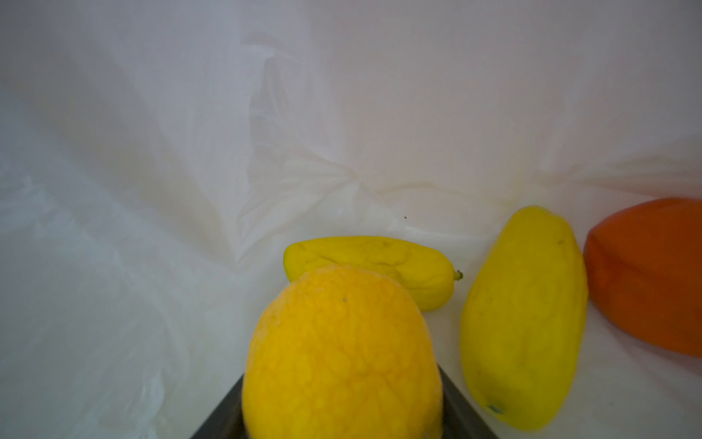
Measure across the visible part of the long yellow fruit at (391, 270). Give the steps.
True span: about 11.4 cm
Endpoints: (288, 247), (453, 284)
Span in pixels = sqrt((453 - 288)^2 + (284 - 247)^2) = 169 px
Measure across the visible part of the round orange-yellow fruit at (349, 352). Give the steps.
True span: about 5.7 cm
Endpoints: (249, 352), (433, 352)
Span in pixels = 433 - 249 = 184 px
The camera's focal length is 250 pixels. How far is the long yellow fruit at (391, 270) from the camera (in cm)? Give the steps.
Distance = focal length * true span / span in pixels = 250 * 11.4 / 169 = 16.9 cm
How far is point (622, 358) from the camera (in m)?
0.135
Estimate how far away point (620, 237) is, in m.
0.137
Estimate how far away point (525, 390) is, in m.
0.111
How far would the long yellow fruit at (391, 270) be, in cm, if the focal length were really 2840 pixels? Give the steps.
Distance = focal length * true span / span in pixels = 2840 * 11.4 / 169 = 191.6 cm
